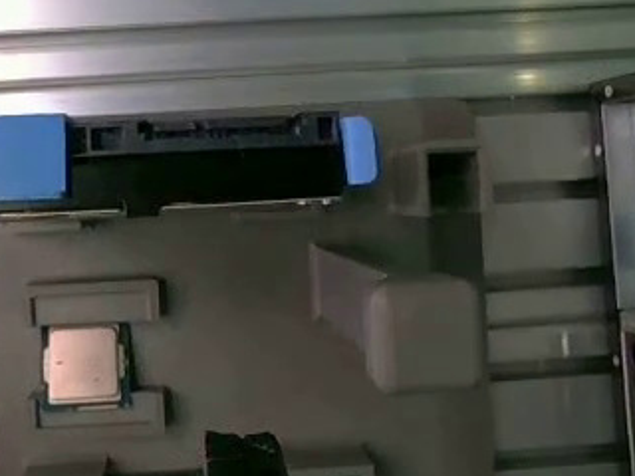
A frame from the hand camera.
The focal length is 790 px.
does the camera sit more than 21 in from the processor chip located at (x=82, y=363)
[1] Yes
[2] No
[2]
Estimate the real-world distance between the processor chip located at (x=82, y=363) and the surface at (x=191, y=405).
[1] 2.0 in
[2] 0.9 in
[1]
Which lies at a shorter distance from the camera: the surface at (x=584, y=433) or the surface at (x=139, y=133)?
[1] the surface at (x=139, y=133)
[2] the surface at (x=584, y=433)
[1]
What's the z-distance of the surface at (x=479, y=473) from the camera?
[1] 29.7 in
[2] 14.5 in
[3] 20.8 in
[2]
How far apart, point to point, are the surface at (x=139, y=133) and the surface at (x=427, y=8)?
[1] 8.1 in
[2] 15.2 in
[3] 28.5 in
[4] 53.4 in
[1]
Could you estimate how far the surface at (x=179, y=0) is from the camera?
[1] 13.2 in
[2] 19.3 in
[1]
